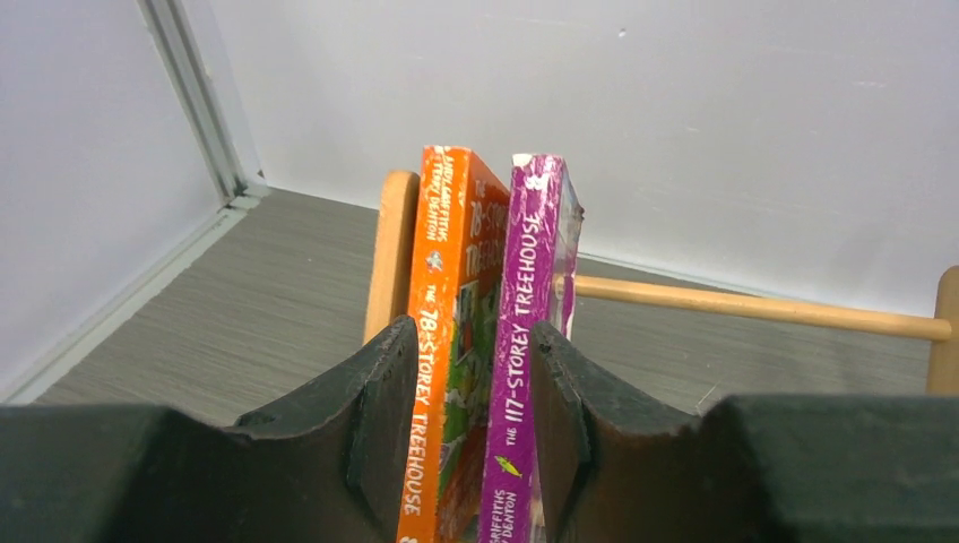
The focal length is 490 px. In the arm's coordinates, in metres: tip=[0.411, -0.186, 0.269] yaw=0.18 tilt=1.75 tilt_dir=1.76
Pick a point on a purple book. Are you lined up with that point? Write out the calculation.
Purple book: pixel (537, 294)
Going straight down, the gripper lands at: (460, 521)
Offset right in the image ≈ 0.030 m
Offset up in the image ≈ 0.055 m
Image right, in the arm's axes = (cos(yaw), sin(yaw)) = (cos(0.18), sin(0.18)) = (0.984, 0.179)
Image up, in the arm's axes = (-sin(yaw), cos(yaw)) = (-0.179, 0.984)
Move = offset right · image right + offset up · image up = 0.030 · (0.984, 0.179) + 0.055 · (-0.179, 0.984) = (0.020, 0.059) m
Target = tip + move = (0.411, -0.186) + (0.020, 0.059) = (0.431, -0.127) m
Length of the move = √(0.020² + 0.059²) = 0.062 m
Lined up (within 0.02 m)? 0.062 ≥ 0.02, so no
